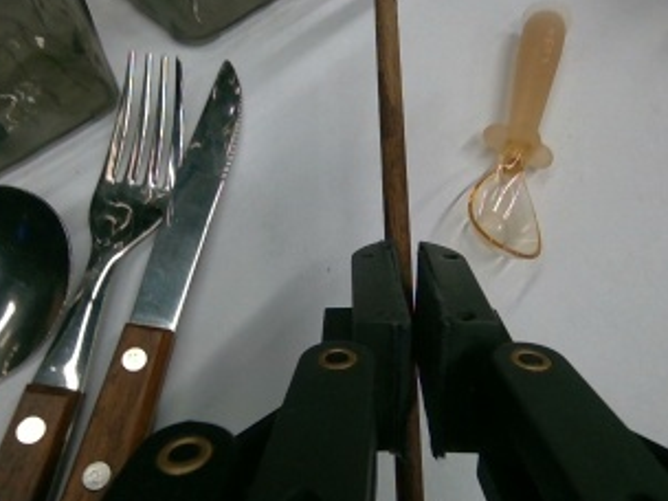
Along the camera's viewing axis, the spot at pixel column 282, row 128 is 17.5 centimetres out.
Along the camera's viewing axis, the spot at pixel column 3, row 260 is 12.6 centimetres out.
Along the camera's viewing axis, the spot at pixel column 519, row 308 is 15.2 centimetres out.
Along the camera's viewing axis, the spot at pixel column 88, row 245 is 14.8 centimetres out.
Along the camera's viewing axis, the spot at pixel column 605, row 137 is 19.0 centimetres out.
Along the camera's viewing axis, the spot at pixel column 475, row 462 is 12.5 centimetres out.
